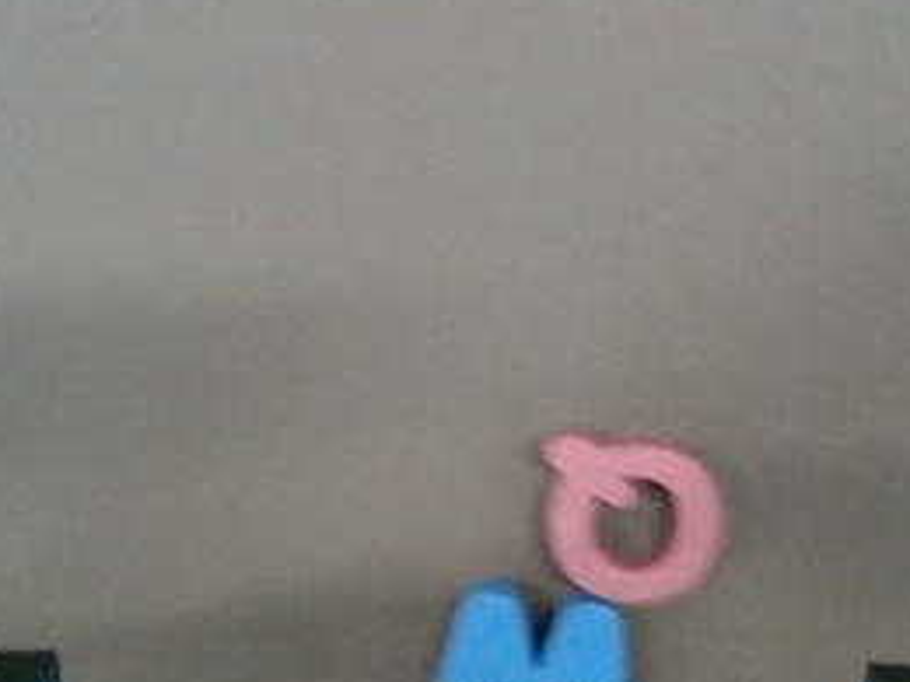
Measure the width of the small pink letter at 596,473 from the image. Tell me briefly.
The width of the small pink letter at 596,473 is 1.3 in.
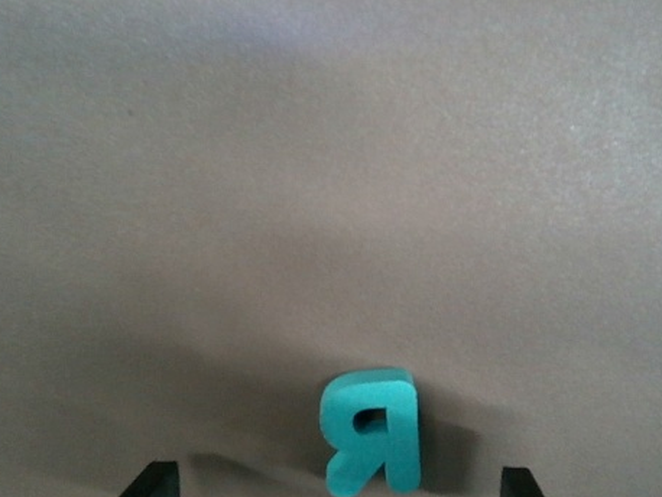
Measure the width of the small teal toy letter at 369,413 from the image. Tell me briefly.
The width of the small teal toy letter at 369,413 is 0.9 in.
